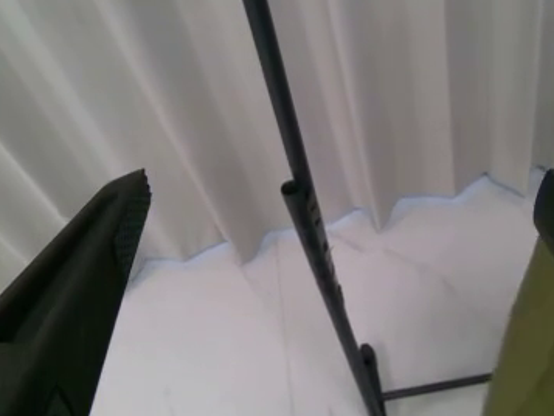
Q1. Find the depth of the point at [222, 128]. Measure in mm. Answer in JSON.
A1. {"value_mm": 1237}

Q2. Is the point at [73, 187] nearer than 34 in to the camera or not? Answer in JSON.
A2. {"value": false}

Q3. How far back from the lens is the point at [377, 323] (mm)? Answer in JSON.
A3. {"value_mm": 1222}

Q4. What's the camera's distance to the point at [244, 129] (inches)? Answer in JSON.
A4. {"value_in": 48.9}

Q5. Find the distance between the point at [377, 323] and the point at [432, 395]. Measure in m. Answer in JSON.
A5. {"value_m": 0.212}

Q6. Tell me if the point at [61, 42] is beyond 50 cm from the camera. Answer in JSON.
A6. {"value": true}

